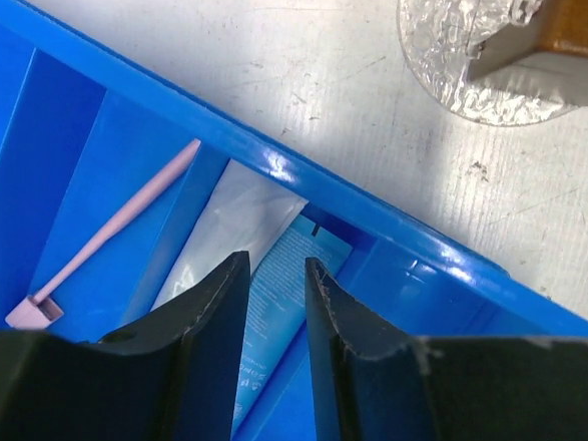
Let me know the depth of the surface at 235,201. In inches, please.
about 8.3 inches
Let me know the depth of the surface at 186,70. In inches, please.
about 8.6 inches
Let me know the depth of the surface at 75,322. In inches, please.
about 9.9 inches
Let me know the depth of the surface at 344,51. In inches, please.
about 8.1 inches
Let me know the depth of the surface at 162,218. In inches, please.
about 9.0 inches
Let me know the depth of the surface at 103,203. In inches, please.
about 9.2 inches
